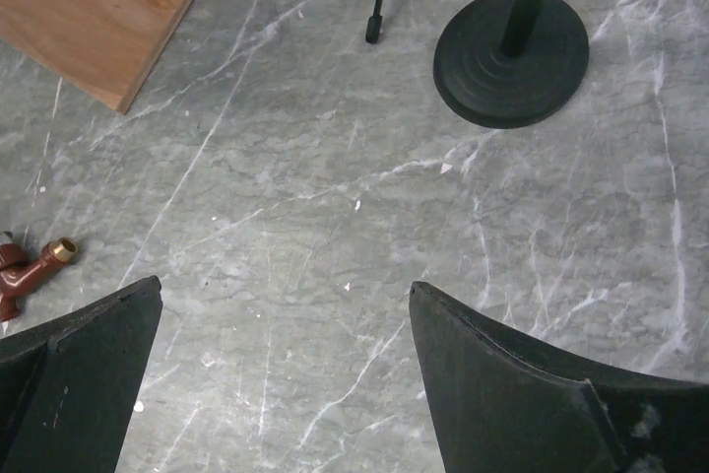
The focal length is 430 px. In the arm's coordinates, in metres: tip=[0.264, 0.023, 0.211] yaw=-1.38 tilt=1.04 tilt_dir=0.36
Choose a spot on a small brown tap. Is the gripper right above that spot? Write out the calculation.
Small brown tap: pixel (20, 276)
Going straight down, the gripper lands at: (363, 294)
Error right in the picture ≈ -0.325 m
Error up in the picture ≈ 0.017 m
Picture right, in the arm's axes = (cos(yaw), sin(yaw)) = (cos(-1.38), sin(-1.38)) = (0.190, -0.982)
Picture up, in the arm's axes = (-sin(yaw), cos(yaw)) = (0.982, 0.190)
Move = error right × picture right + error up × picture up = -0.325 × (0.190, -0.982) + 0.017 × (0.982, 0.190) = (-0.045, 0.322) m
New position = tip + move = (0.264, 0.023) + (-0.045, 0.322) = (0.219, 0.345) m
Length of the move = √((-0.045)² + 0.322²) = 0.325 m
Lined up (within 0.02 m)? 0.325 ≥ 0.02, so no
